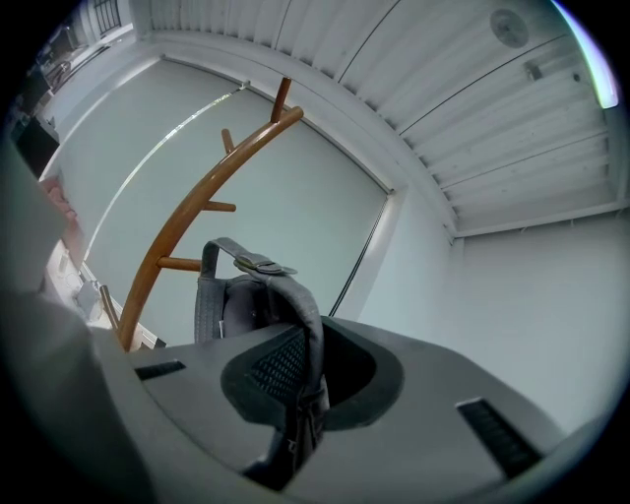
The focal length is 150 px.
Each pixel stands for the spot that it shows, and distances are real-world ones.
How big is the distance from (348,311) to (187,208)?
1.066 meters

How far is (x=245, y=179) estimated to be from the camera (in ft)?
3.088

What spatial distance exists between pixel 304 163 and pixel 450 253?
6.746 ft

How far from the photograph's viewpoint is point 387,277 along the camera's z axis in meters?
1.040

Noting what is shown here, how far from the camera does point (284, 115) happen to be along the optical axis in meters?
0.258

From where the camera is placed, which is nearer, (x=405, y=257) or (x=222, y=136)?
(x=222, y=136)

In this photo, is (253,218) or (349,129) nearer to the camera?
(253,218)

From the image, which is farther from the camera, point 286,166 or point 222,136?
point 286,166

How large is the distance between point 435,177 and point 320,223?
1.464 meters

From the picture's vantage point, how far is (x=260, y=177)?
984mm

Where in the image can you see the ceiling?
(472, 119)

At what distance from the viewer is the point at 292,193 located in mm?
1070

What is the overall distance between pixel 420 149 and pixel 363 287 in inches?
58.57

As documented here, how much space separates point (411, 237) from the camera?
3.965 ft

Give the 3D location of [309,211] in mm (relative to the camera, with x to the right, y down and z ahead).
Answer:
(-47, -271, 1108)

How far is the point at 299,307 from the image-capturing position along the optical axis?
0.090m

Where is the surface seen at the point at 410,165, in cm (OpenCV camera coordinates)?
(94.6, -80.6, 122.4)

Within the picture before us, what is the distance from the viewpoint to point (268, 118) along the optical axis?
1.037 meters
